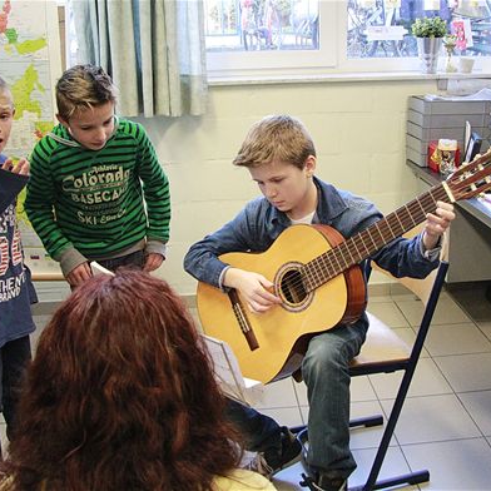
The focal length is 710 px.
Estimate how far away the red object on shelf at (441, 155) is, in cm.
305.1
